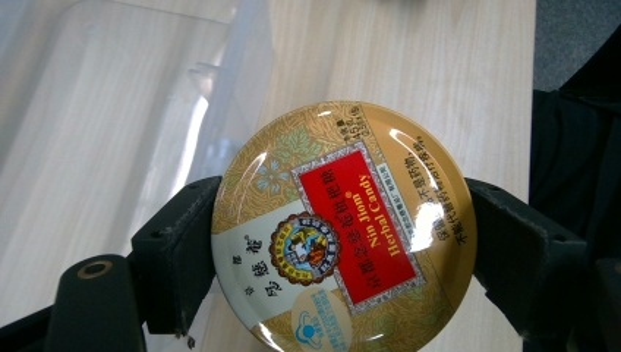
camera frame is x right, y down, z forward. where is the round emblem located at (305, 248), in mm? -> (-1, 18, 78)
